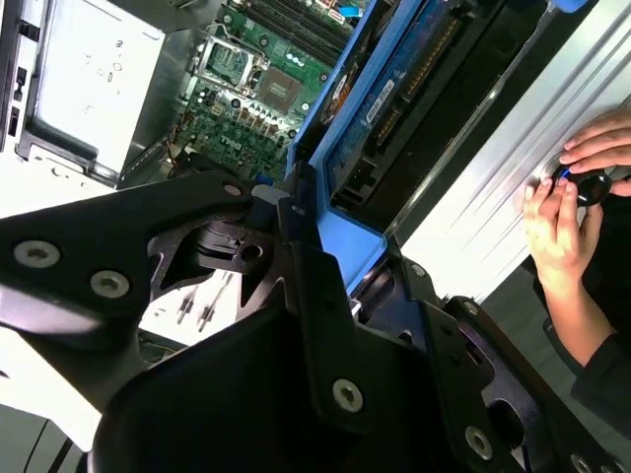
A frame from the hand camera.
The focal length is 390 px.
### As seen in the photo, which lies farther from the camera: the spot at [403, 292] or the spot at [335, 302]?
The spot at [403, 292], it's more distant.

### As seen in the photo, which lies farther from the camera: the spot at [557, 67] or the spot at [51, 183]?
The spot at [557, 67], it's more distant.

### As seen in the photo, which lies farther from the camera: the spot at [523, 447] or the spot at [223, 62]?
The spot at [223, 62], it's more distant.

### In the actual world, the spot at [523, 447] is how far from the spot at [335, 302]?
I get 57 millimeters.

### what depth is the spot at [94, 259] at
It's 69 millimeters away.

